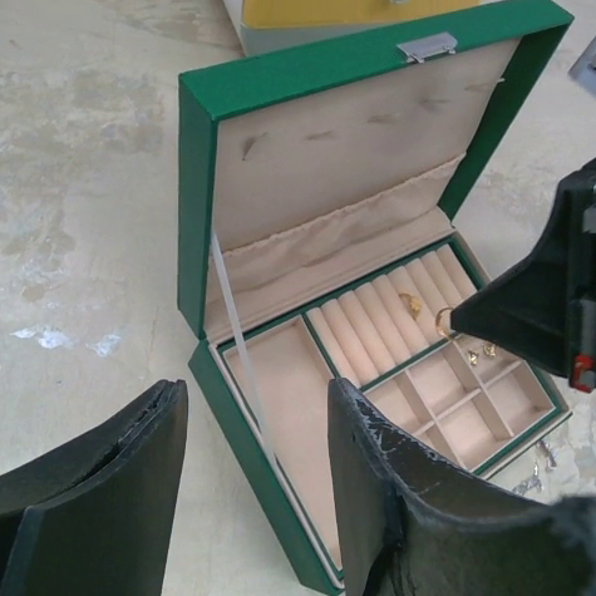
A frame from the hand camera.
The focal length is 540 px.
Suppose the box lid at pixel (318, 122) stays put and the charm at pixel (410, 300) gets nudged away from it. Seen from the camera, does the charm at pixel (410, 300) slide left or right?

right

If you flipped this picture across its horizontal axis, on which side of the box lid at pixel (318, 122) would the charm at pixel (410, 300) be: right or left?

right

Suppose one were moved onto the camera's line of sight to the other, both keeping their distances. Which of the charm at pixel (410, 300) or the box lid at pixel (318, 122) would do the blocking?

the box lid

